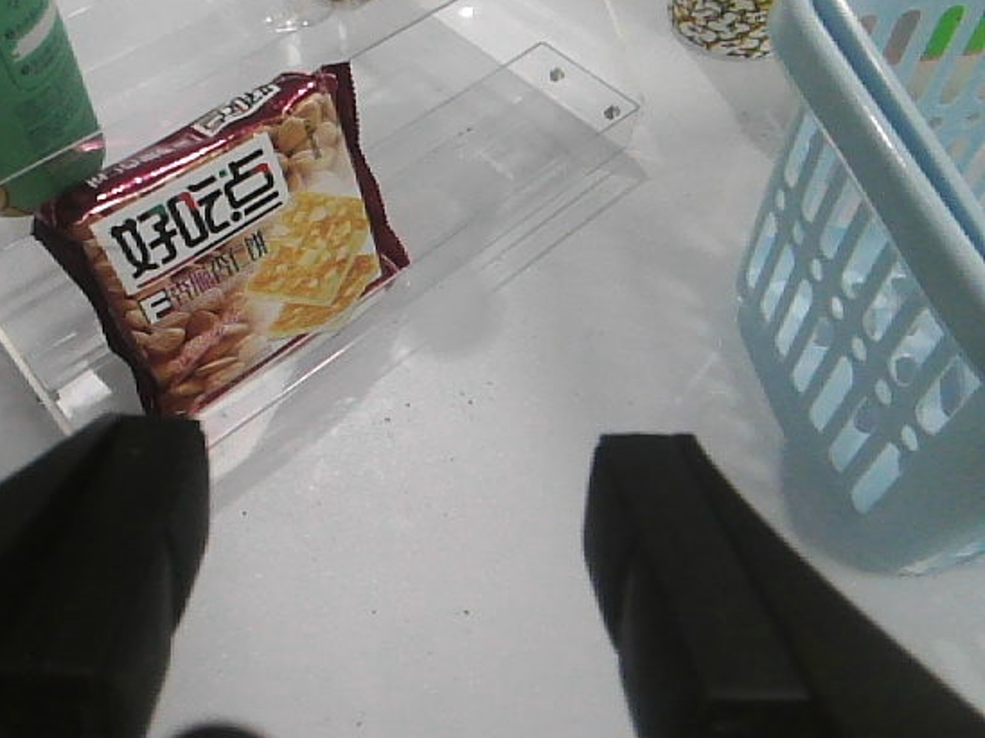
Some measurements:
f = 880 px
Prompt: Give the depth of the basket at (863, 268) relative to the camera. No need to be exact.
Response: around 13 in

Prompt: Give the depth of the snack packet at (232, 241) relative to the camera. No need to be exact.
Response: around 15 in

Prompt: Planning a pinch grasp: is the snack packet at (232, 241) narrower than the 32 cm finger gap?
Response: yes

